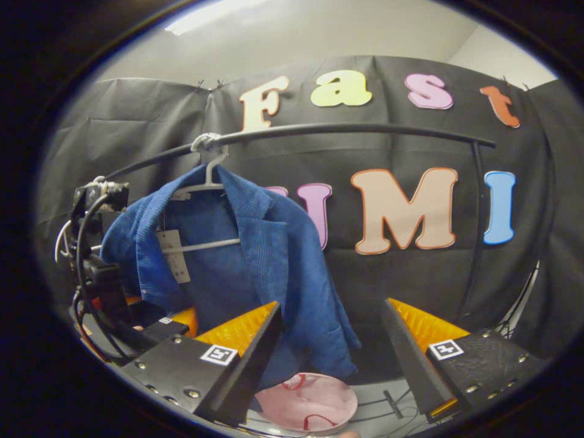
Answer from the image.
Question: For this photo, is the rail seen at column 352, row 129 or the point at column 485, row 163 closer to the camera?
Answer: the rail seen at column 352, row 129

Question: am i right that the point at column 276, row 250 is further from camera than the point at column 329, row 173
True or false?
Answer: false

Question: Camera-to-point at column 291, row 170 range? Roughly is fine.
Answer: 684 millimeters

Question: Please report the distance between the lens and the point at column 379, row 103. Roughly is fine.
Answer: 551 millimeters

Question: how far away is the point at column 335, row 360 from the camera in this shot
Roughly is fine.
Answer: 342 millimeters

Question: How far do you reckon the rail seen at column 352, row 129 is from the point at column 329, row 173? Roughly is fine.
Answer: 376 millimeters

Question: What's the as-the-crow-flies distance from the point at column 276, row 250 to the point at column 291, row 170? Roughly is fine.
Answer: 456 millimeters

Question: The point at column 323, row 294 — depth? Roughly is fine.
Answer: 348 millimeters

